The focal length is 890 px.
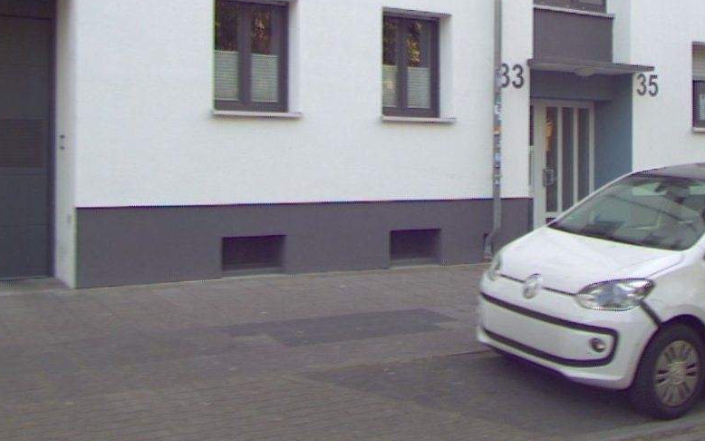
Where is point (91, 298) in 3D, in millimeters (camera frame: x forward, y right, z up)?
(8253, -2354, -668)

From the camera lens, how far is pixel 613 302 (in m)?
5.46

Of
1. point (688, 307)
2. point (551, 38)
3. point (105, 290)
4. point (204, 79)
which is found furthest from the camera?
point (551, 38)

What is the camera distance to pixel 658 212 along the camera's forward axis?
743 centimetres

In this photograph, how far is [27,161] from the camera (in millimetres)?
9772

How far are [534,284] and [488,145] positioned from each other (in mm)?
5444

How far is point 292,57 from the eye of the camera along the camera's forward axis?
9.99 m

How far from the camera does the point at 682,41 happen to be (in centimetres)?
1301

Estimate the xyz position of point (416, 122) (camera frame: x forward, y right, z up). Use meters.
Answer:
(10.82, 0.79, 1.15)

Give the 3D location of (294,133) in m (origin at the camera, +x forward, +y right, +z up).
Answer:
(10.02, -0.64, 0.94)

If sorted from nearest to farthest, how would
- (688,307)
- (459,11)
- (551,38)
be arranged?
(688,307)
(459,11)
(551,38)

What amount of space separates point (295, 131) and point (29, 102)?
288 cm

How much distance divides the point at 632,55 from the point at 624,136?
3.67 ft

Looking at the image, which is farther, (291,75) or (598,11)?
(598,11)

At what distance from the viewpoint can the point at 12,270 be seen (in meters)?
9.69

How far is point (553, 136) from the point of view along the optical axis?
12.9 m

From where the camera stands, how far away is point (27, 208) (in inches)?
383

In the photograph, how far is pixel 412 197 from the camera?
35.7 ft

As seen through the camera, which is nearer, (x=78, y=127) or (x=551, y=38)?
(x=78, y=127)

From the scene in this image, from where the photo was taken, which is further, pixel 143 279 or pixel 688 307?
pixel 143 279

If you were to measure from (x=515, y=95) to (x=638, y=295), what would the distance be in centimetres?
647

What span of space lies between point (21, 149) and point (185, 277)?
2246 mm

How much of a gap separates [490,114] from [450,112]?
21.5 inches
